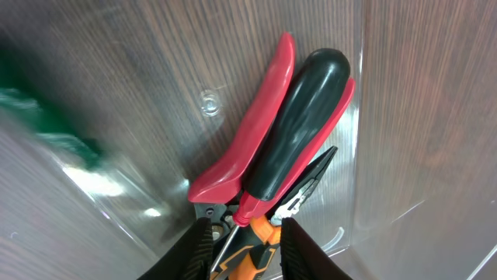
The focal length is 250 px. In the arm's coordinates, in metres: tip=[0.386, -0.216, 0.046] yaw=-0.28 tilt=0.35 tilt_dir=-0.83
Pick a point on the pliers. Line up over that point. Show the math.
Pliers: at (238, 190)
Going straight down, the gripper lands at: (226, 169)
Gap right in the image ≈ 0.005 m
Gap up in the image ≈ -0.015 m
Image right, in the arm's axes = (cos(yaw), sin(yaw)) = (cos(-0.28), sin(-0.28)) = (0.961, -0.276)
Image up, in the arm's axes = (-sin(yaw), cos(yaw)) = (0.276, 0.961)
Move = gap right · image right + gap up · image up = 0.005 · (0.961, -0.276) + (-0.015) · (0.276, 0.961) = (0.001, -0.016) m
Goal = tip + move = (0.386, -0.216) + (0.001, -0.016) = (0.387, -0.232) m
Distance to move = √(0.001² + (-0.016)²) = 0.016 m
Lined up already (within 0.02 m)? 0.016 < 0.02, so yes
